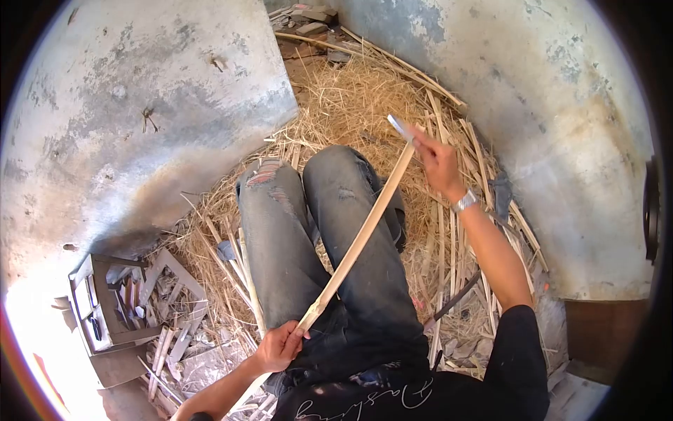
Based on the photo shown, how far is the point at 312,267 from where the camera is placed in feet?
1.234

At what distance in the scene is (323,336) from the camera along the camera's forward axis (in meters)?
0.390

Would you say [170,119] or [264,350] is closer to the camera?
[264,350]

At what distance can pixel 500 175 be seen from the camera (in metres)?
0.747

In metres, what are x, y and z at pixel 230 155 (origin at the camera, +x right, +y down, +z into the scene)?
(-0.410, -0.230, 0.808)

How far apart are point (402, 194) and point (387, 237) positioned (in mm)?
490

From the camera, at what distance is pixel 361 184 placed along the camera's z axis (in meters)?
0.372

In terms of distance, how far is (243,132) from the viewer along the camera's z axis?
75.1 cm

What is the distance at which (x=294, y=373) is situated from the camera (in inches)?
13.57

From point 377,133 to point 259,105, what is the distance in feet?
1.571

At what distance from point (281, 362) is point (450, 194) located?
1.424 feet

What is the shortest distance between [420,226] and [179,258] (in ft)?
3.575

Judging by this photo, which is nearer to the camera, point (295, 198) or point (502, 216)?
point (295, 198)

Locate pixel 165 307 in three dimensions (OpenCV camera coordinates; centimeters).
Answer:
(-81.8, 48.4, 77.0)

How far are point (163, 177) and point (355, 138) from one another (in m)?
0.799

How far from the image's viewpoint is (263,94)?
64.9 centimetres

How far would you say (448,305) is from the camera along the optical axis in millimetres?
705

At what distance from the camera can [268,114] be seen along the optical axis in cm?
74.8

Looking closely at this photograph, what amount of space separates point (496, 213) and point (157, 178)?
135.4 cm

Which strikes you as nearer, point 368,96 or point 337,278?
point 337,278

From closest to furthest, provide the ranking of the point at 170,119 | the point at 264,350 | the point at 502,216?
the point at 264,350 → the point at 170,119 → the point at 502,216

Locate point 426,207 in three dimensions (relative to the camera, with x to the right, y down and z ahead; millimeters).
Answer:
(376, -13, 785)

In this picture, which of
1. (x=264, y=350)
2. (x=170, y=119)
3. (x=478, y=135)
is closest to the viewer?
(x=264, y=350)
